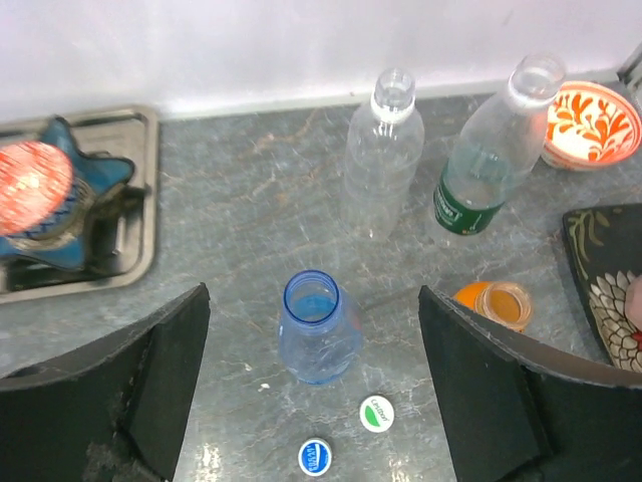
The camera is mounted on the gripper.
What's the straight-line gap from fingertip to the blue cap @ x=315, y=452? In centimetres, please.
26.1 cm
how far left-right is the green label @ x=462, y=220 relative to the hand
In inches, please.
5.3 in right
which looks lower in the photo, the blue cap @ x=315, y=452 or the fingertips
the blue cap @ x=315, y=452
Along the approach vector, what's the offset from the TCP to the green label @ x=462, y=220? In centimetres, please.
16.7 cm
